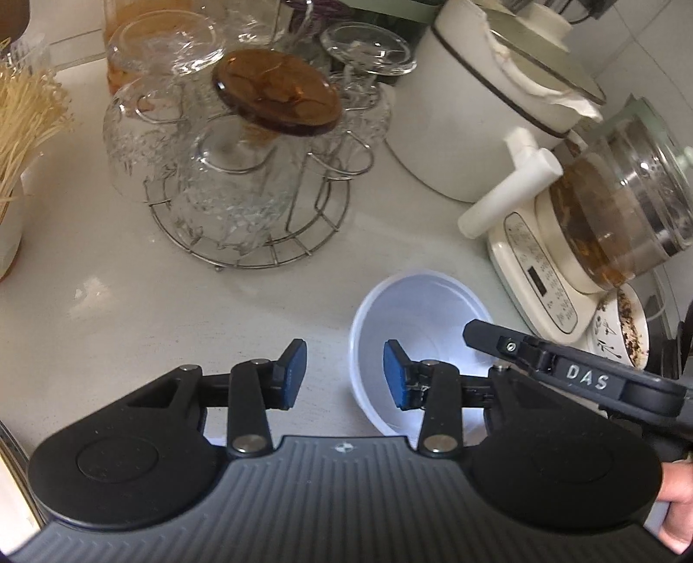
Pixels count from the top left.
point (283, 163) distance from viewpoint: 151 mm
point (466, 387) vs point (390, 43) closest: Point (466, 387)
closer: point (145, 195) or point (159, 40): Point (159, 40)
